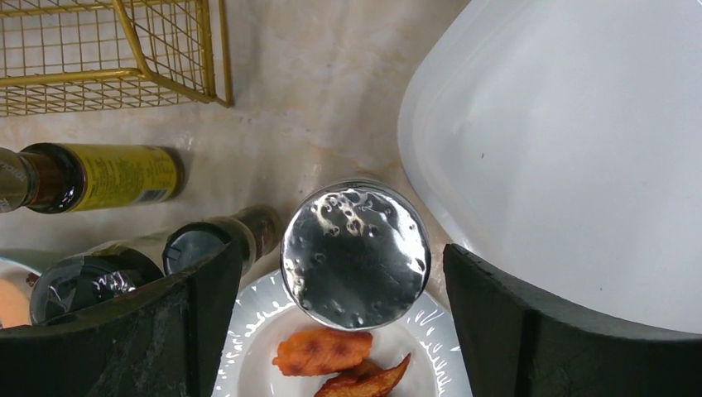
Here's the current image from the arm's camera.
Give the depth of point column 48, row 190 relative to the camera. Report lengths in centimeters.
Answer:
The depth is 16.8 centimeters.
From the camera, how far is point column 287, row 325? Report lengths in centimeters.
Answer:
About 27.7 centimeters.
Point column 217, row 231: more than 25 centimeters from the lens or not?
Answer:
no
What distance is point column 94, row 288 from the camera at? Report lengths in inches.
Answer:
6.9 inches or so.
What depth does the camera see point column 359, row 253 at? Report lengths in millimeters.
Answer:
Somewhere near 130 millimeters.
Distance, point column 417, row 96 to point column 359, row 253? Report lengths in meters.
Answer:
The distance is about 0.106 meters.
